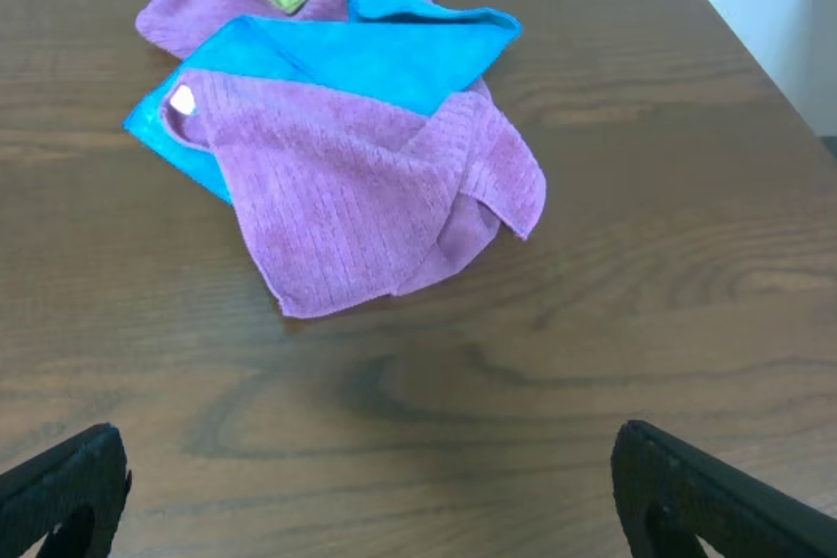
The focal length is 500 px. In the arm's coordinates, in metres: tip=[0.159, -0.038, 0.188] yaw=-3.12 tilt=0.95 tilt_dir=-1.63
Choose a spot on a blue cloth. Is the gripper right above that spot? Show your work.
Blue cloth: pixel (413, 48)
Going straight down, the gripper lands at: (320, 524)
Gap right in the picture ≈ 0.053 m
Gap up in the picture ≈ 0.328 m
Picture right, in the arm's axes = (cos(yaw), sin(yaw)) = (cos(-3.12), sin(-3.12)) = (-1.000, -0.022)
Picture up, in the arm's axes = (-sin(yaw), cos(yaw)) = (0.022, -1.000)
Move = gap right * picture right + gap up * picture up = 0.053 * (-1.000, -0.022) + 0.328 * (0.022, -1.000) = (-0.046, -0.329) m
Goal = tip + move = (0.159, -0.038) + (-0.046, -0.329) = (0.113, -0.367) m
Length of the move = sqrt((-0.046)^2 + (-0.329)^2) = 0.332 m
Lined up (within 0.02 m)? 0.332 >= 0.02, so no
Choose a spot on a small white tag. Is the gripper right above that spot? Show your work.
Small white tag: pixel (182, 101)
Going straight down, the gripper lands at: (320, 524)
Gap right in the picture ≈ -0.115 m
Gap up in the picture ≈ 0.274 m
Picture right, in the arm's axes = (cos(yaw), sin(yaw)) = (cos(-3.12), sin(-3.12)) = (-1.000, -0.022)
Picture up, in the arm's axes = (-sin(yaw), cos(yaw)) = (0.022, -1.000)
Move = gap right * picture right + gap up * picture up = -0.115 * (-1.000, -0.022) + 0.274 * (0.022, -1.000) = (0.121, -0.271) m
Goal = tip + move = (0.159, -0.038) + (0.121, -0.271) = (0.280, -0.309) m
Length of the move = sqrt(0.121^2 + (-0.271)^2) = 0.297 m
Lined up (within 0.02 m)? 0.297 >= 0.02, so no
